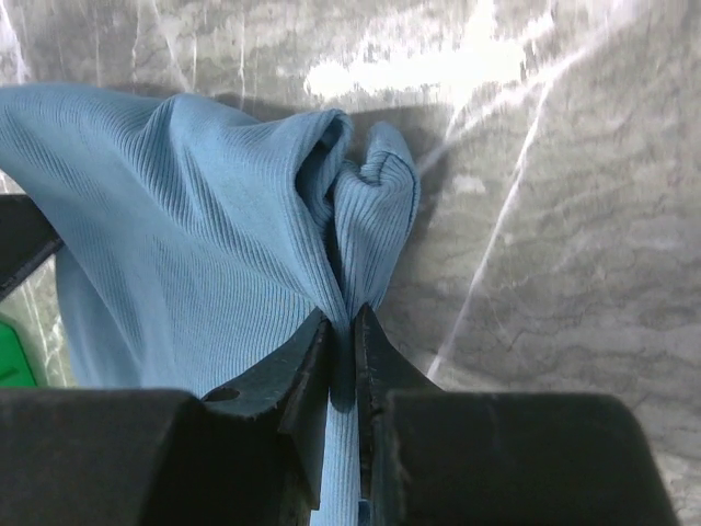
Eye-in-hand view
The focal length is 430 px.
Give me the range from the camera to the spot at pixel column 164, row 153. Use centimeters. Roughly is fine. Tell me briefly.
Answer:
Looking through the camera, the spot at pixel column 164, row 153 is about 15 cm away.
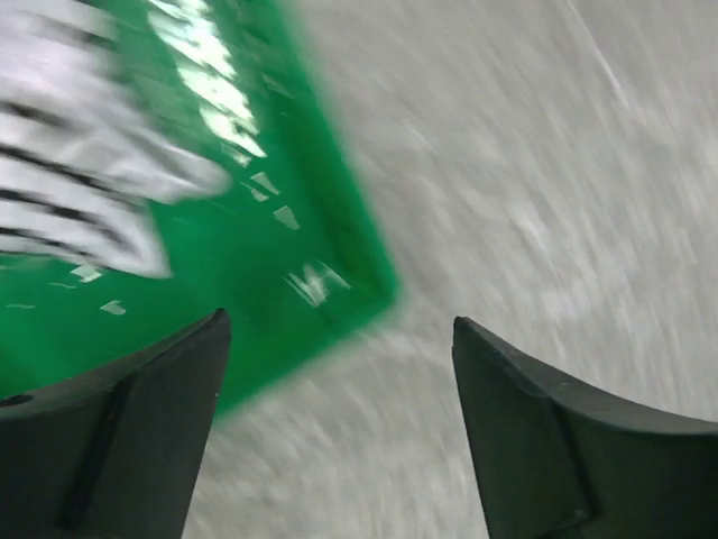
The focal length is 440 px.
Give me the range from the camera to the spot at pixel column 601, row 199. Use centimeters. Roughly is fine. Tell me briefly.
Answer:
Looking through the camera, the spot at pixel column 601, row 199 is about 42 cm away.
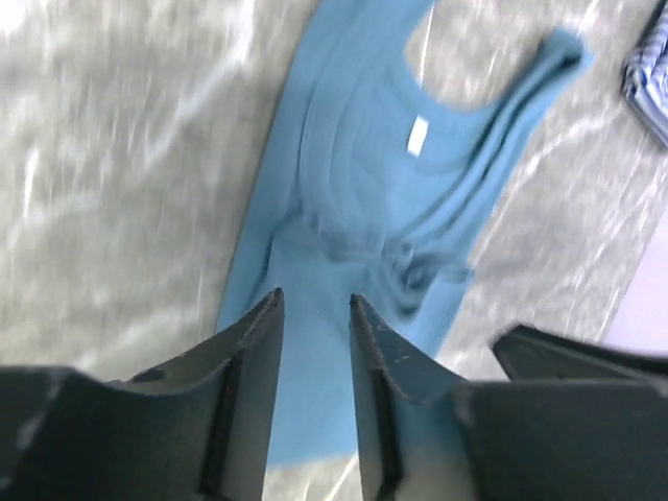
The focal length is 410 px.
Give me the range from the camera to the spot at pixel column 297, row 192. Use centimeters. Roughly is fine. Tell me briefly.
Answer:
Looking through the camera, the spot at pixel column 297, row 192 is about 22 cm away.
